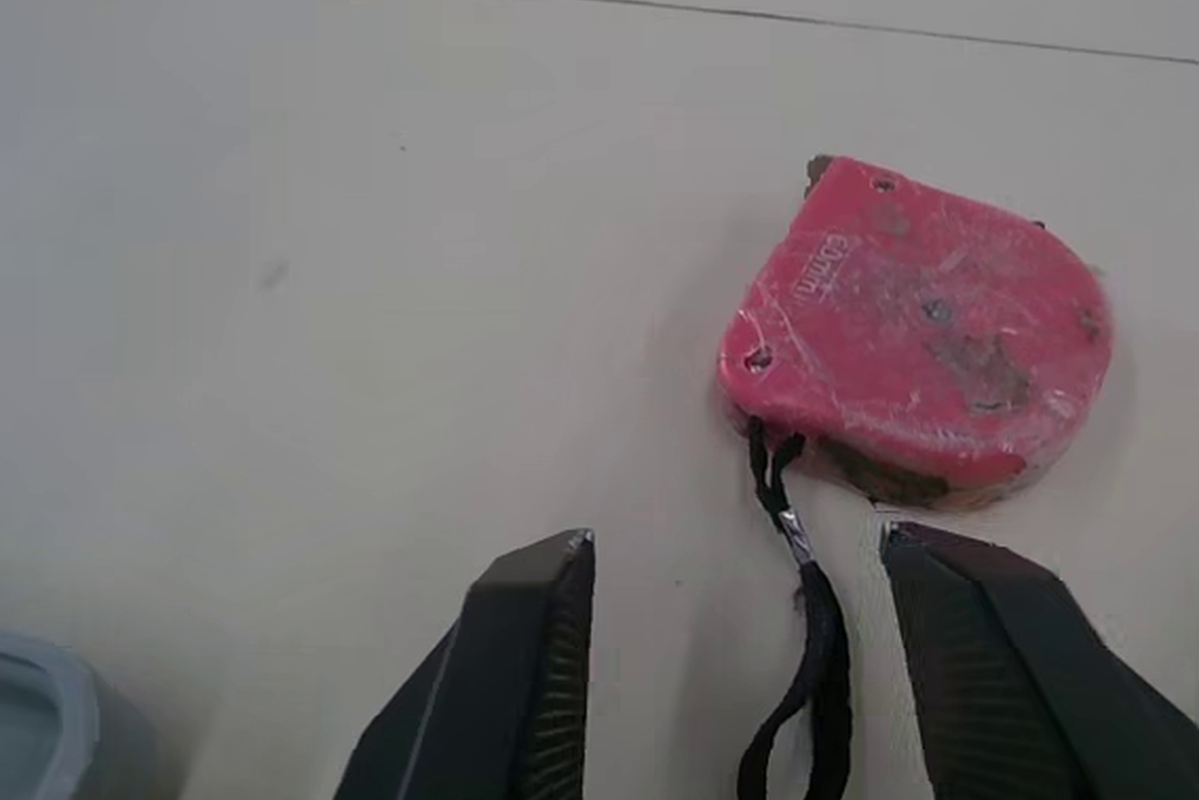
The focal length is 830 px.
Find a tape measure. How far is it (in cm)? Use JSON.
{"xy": [919, 353], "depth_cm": 13.3}
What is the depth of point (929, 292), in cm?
13.9
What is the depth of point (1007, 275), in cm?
14.1
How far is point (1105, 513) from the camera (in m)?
0.131
